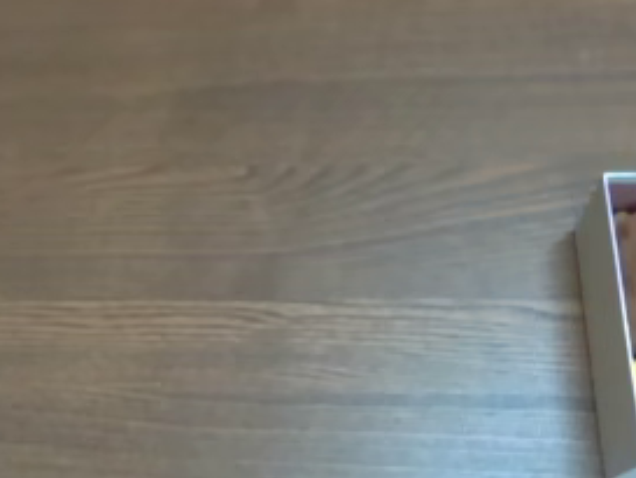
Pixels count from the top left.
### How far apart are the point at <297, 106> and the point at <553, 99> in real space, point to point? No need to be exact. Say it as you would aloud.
two hundred twenty-three millimetres

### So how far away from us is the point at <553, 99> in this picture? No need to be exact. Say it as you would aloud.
six hundred forty-nine millimetres

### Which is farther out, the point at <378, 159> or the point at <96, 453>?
the point at <378, 159>

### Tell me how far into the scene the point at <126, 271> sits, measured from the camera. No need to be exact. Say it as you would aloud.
six hundred ten millimetres

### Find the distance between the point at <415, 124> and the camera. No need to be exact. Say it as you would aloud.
six hundred forty-eight millimetres

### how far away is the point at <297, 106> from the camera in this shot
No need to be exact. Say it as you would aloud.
six hundred sixty-four millimetres

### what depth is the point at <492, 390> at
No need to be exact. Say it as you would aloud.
five hundred fifty-three millimetres

